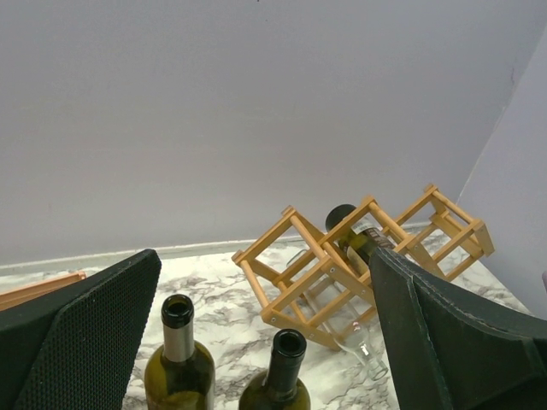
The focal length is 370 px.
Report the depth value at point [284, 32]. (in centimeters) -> 61.0 cm
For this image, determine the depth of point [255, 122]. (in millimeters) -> 696 mm
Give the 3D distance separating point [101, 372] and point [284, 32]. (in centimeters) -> 61.1 cm
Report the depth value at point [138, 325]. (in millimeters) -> 128 mm
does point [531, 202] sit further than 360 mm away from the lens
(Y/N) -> Y
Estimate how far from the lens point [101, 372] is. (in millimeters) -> 101 mm
